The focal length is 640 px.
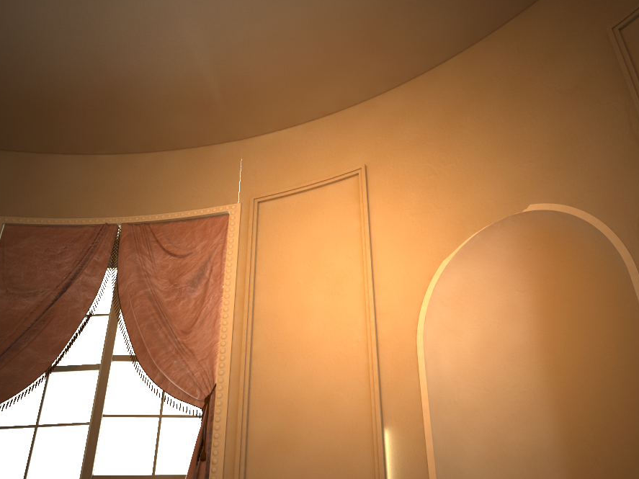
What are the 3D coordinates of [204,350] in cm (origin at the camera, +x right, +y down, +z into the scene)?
(-58, 56, 324)

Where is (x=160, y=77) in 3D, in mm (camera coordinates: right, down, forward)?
(-866, -882, 3580)

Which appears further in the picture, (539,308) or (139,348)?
(139,348)

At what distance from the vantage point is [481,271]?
2.94 metres

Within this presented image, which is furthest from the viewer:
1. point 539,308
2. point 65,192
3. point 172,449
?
point 65,192

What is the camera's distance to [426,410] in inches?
101

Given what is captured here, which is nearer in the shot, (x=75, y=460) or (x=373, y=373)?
(x=373, y=373)

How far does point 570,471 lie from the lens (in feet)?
8.34

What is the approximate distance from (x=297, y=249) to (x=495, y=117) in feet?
3.92

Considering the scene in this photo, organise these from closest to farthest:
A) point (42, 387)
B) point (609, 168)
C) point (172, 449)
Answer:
point (609, 168)
point (172, 449)
point (42, 387)

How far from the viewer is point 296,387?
9.66ft

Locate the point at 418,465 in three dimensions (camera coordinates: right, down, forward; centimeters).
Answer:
(39, 90, 249)

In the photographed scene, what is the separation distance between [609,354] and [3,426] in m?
2.98

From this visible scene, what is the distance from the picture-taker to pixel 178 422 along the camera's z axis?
3.24m

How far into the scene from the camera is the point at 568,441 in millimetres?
2604

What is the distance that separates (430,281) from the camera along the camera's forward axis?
287cm

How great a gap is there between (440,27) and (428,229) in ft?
3.55

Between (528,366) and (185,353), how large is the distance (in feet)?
5.50

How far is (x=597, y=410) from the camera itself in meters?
2.58

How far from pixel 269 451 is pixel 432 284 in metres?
1.05

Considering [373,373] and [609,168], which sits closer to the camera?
[609,168]

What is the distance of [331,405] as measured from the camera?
282 cm

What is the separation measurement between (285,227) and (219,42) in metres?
1.02
